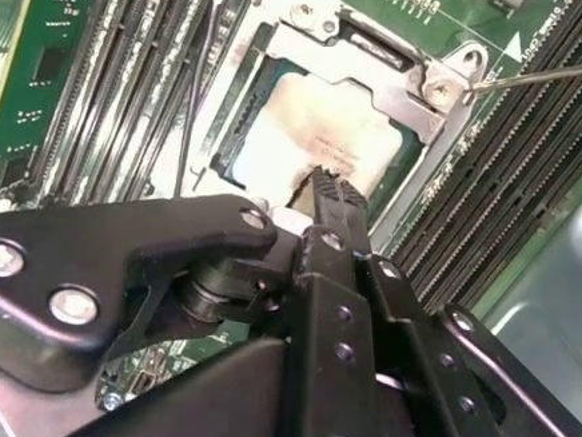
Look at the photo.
The distance from the camera to the cpu at pixel (313, 131) comes out to 162 mm.
The spot at pixel (455, 349) and the cpu at pixel (313, 131) sit about 85 mm from each other.
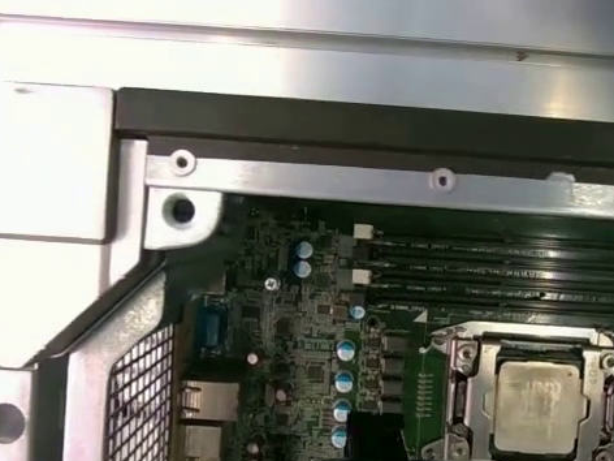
The distance from the camera to the cpu at pixel (537, 408) comes out to 234 mm.
The spot at pixel (432, 43) and the cpu at pixel (537, 408) sit about 190 mm from each other.
